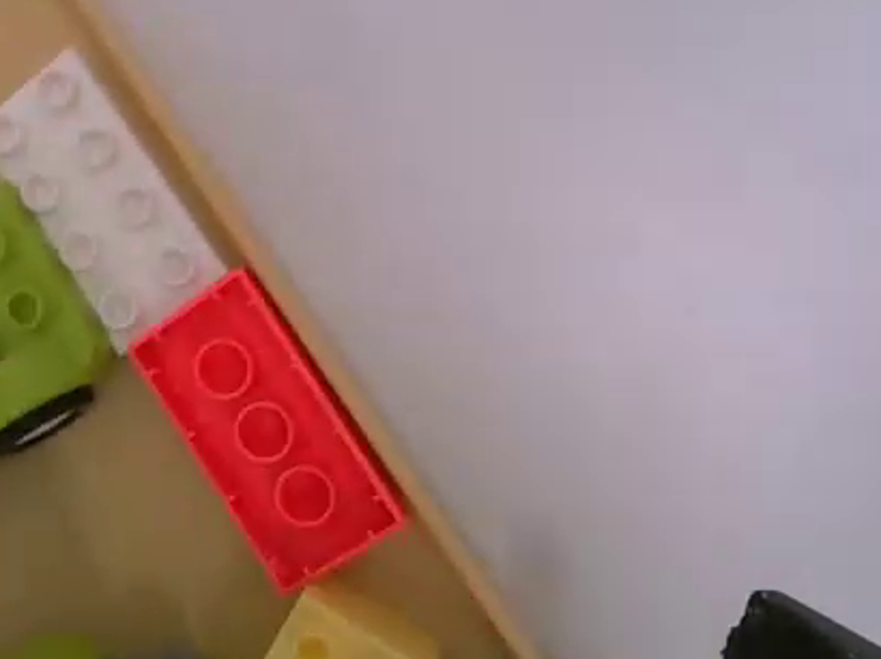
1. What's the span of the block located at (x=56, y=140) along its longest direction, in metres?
Estimated 0.063 metres.
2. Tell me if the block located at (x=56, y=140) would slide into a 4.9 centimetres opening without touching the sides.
Yes
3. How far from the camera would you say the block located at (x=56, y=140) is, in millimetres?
About 191 millimetres from the camera.
